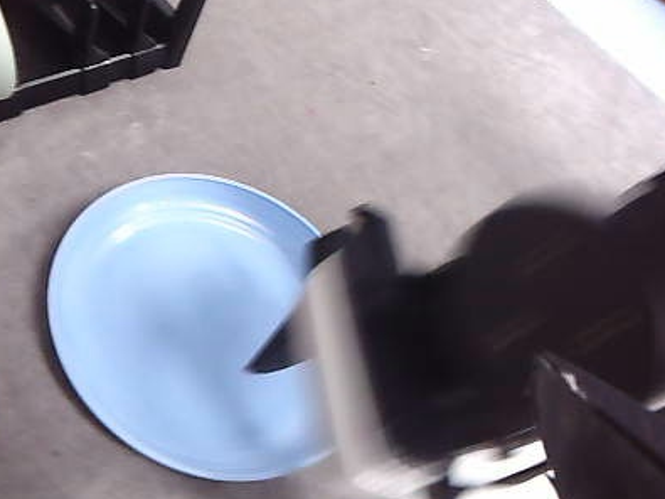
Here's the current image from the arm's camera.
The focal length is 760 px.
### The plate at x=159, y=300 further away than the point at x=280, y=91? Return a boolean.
False

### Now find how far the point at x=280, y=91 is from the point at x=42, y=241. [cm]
25.9 cm.

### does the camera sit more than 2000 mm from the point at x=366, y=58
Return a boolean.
False

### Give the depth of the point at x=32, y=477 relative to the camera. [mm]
376 mm.

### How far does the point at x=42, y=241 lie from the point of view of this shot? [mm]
451 mm.

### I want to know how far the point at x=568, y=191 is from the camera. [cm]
73.7 cm.

